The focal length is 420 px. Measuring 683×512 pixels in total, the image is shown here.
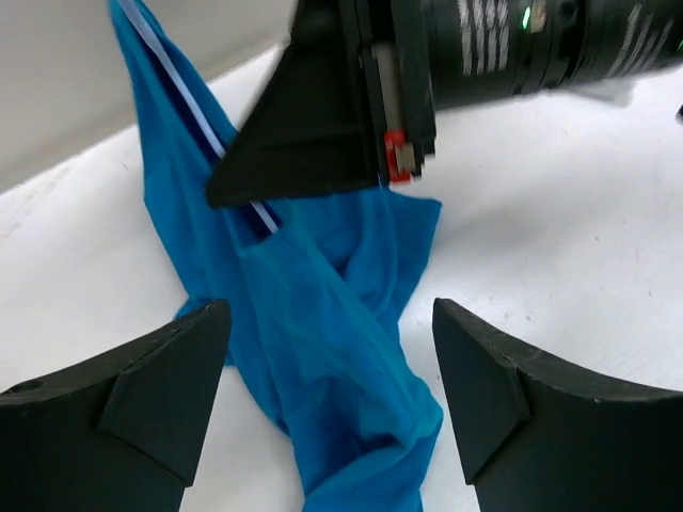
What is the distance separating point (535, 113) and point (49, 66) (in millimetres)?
565

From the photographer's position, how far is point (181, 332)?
0.358 ft

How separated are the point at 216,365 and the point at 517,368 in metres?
0.094

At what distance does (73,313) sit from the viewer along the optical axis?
425 mm

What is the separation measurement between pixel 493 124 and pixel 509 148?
3.9cm

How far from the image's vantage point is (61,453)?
62mm

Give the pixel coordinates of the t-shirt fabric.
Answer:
(320, 352)

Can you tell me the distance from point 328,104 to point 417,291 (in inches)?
9.65

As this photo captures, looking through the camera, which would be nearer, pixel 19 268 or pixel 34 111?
pixel 19 268

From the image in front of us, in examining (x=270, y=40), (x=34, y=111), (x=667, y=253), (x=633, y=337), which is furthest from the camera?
(x=270, y=40)

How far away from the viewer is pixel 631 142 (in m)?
0.426

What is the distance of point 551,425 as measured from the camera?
0.211ft

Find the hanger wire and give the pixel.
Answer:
(190, 99)

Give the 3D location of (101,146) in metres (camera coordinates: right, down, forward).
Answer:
(-0.316, -0.150, 0.539)

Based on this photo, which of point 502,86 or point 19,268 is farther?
point 19,268

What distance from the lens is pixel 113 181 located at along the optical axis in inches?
19.92

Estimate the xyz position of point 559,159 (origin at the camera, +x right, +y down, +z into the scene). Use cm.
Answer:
(22.3, -10.6, 42.9)

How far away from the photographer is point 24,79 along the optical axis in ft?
1.590

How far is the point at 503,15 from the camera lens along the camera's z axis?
14.3cm
